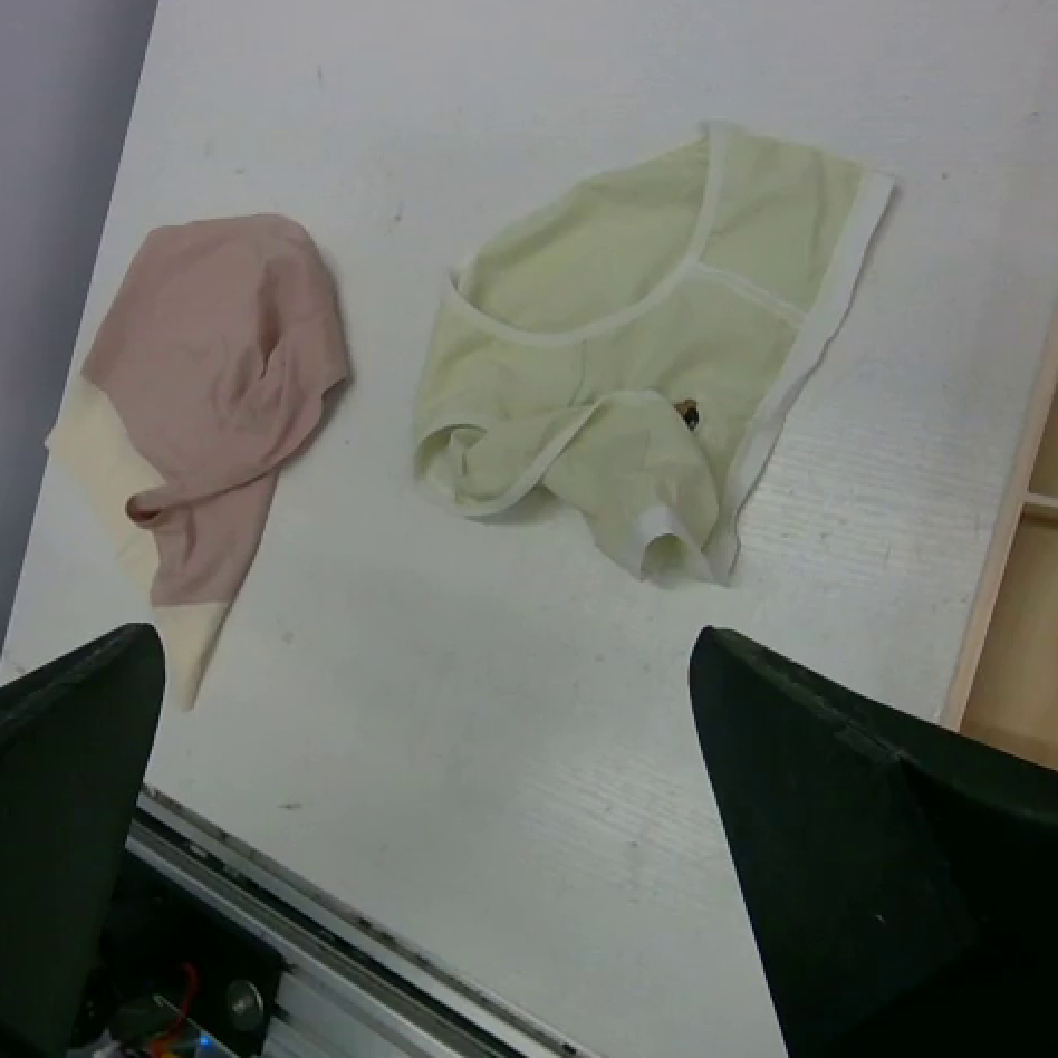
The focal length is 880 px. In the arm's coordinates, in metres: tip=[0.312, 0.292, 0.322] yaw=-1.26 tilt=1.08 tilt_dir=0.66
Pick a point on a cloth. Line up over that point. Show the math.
Cloth: at (626, 344)
Going straight down, the gripper lands at: (776, 623)
Offset right in the picture ≈ -0.071 m
Offset up in the picture ≈ 0.147 m
Picture right, in the arm's axes = (cos(yaw), sin(yaw)) = (cos(-1.26), sin(-1.26)) = (0.306, -0.952)
Picture up, in the arm's axes = (-sin(yaw), cos(yaw)) = (0.952, 0.306)
Move = offset right * picture right + offset up * picture up = -0.071 * (0.306, -0.952) + 0.147 * (0.952, 0.306) = (0.118, 0.113) m
New position = tip + move = (0.312, 0.292) + (0.118, 0.113) = (0.430, 0.405) m
Length of the move = sqrt(0.118^2 + 0.113^2) = 0.163 m
Lined up before the move (within 0.02 m)? 0.163 >= 0.02, so no
